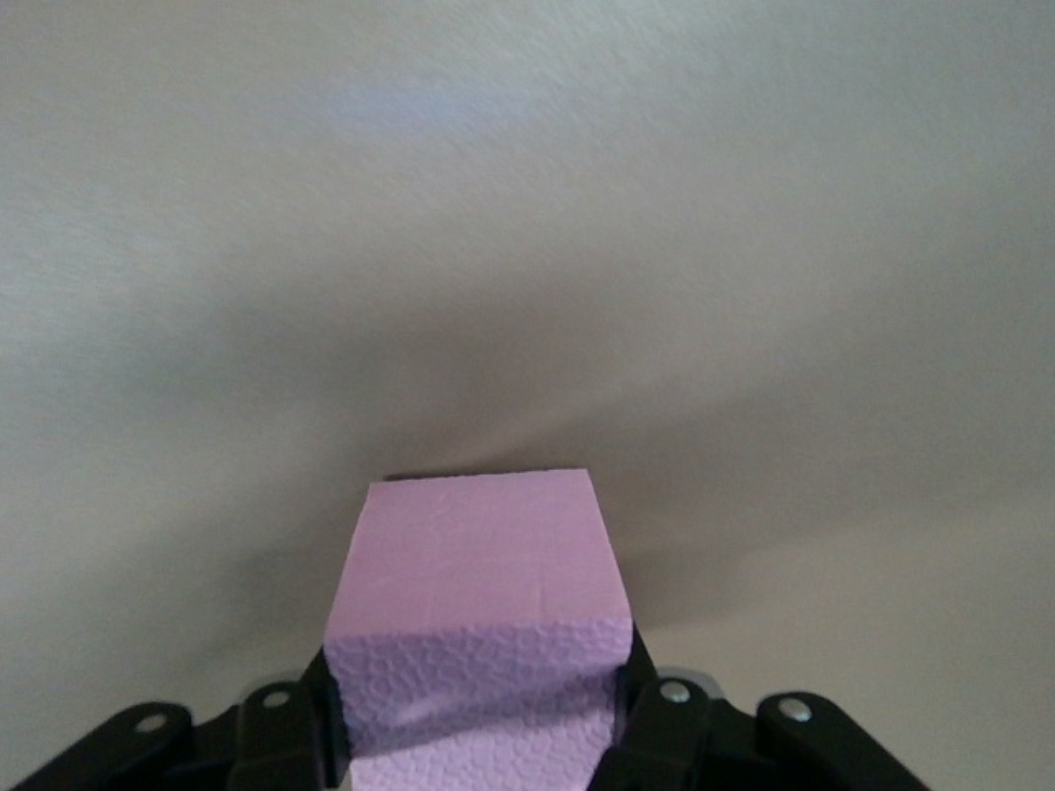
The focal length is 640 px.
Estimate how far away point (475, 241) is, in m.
0.15
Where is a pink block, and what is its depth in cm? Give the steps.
Position in the image: (482, 627)
Opposite edges: (327, 630), (630, 630)
Size in the image = 630 − 327 = 303 px
Physical size ≈ 5.6 cm
Depth = focal length × physical size ÷ size in the image = 640 × 5.6 ÷ 303 = 11.8 cm
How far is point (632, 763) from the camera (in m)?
0.09
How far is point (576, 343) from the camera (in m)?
0.16
